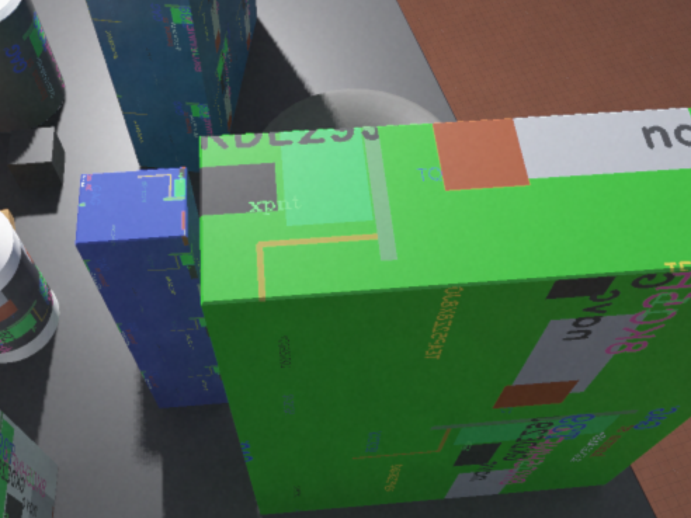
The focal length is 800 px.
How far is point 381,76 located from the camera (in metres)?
0.640

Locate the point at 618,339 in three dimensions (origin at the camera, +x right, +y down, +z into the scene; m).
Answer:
(0.095, 0.028, 0.279)

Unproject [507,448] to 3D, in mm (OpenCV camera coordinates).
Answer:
(79, 93, 391)

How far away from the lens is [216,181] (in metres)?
0.247

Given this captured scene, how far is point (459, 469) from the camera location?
41.9 centimetres

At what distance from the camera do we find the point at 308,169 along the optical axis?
0.820ft

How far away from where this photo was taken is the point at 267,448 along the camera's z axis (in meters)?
0.354

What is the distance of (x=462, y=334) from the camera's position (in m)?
0.263

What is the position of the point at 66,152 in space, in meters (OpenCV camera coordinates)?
(-0.210, -0.080, 0.594)

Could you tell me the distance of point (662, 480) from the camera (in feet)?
3.731

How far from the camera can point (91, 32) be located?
2.148 ft

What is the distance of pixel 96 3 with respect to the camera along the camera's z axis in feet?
1.482
